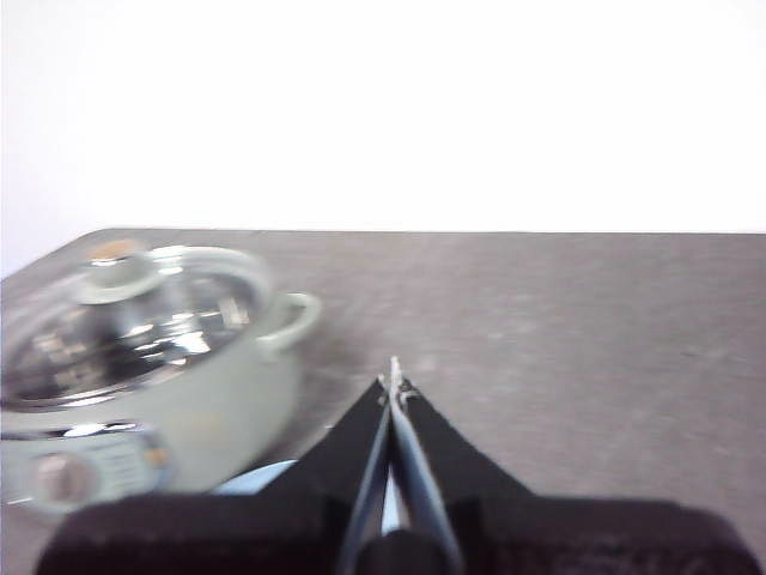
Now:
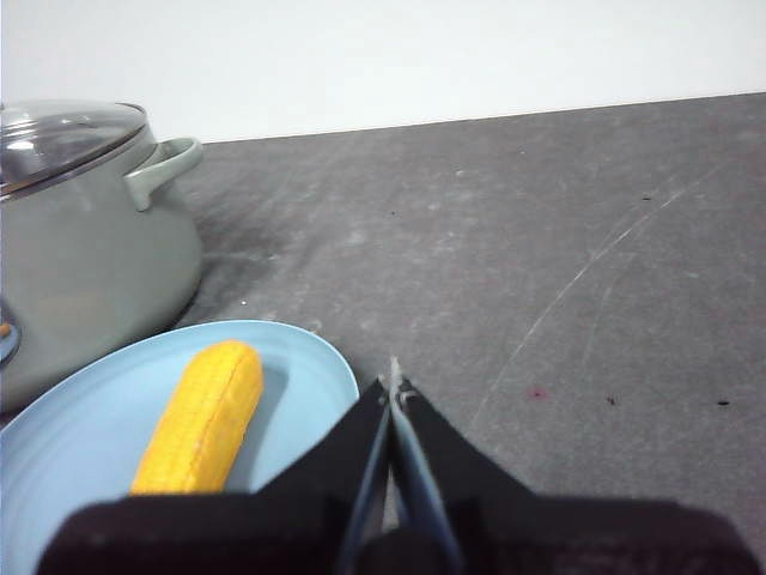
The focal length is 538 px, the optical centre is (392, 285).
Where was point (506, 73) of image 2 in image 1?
[567, 197]
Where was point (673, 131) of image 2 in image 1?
[721, 272]
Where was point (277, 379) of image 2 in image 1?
hidden
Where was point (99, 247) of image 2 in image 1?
[234, 397]
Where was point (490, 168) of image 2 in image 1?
[547, 296]
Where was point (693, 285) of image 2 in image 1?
[724, 462]
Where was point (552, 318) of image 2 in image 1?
[598, 481]
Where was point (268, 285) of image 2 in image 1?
hidden
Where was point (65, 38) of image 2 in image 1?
[178, 138]
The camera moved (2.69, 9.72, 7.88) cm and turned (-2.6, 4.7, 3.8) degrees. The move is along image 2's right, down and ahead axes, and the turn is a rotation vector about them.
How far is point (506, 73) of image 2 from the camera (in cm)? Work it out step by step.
Same point in image 1: (567, 197)
Lens distortion: small
With the camera's turn undone = (567, 197) rotated by (2.6, -4.7, -3.8) degrees = (514, 164)
Parallax in y = 164 - 73 = 91 px
Pixels from centre = 164 - 285 = -121 px
Depth = (focal length * move down - pixels from centre * move ahead) / parallax = (538 * 9.72 - (-121) * 7.88) / 91 = (5229.36 - (-953.48)) / 91 = 6182.84 / 91 = 67.9 cm
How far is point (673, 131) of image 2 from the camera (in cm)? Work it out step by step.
Same point in image 1: (721, 272)
Lens distortion: small
With the camera's turn undone = (721, 272) rotated by (2.6, -4.7, -3.8) degrees = (662, 229)
Parallax in y = 229 - 131 = 98 px
Pixels from centre = 229 - 285 = -56 px
Depth = (focal length * move down - pixels from centre * move ahead) / parallax = (538 * 9.72 - (-56) * 7.88) / 98 = (5229.36 - (-441.28)) / 98 = 5670.64 / 98 = 57.9 cm
